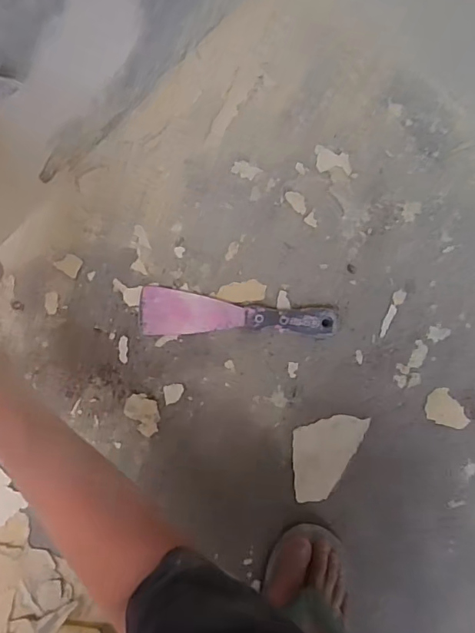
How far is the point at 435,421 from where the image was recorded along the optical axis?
0.545 m

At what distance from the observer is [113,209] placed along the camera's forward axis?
1.635 feet

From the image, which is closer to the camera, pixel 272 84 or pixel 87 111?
pixel 87 111

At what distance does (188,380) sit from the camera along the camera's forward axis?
1.673ft

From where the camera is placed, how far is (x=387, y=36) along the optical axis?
1.742 ft

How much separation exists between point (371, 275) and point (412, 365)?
4.32 inches

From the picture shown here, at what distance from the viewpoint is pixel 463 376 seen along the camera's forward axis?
0.549m

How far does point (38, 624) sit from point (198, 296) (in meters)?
0.359

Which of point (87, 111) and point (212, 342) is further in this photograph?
point (212, 342)

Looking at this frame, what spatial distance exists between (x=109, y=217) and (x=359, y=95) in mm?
297

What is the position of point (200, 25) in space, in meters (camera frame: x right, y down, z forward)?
(-0.034, -0.273, 0.465)

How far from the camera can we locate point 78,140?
1.439ft

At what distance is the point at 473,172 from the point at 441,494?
14.08 inches

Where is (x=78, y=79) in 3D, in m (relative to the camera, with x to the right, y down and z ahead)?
(-0.112, -0.167, 0.349)

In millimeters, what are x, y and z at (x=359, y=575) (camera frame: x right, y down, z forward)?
(129, 275, 525)

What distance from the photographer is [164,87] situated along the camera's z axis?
49.6cm

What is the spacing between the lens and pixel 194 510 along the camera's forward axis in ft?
1.675

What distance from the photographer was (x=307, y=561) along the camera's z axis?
1.639ft

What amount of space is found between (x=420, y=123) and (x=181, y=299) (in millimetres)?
321

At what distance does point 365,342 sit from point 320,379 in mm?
64
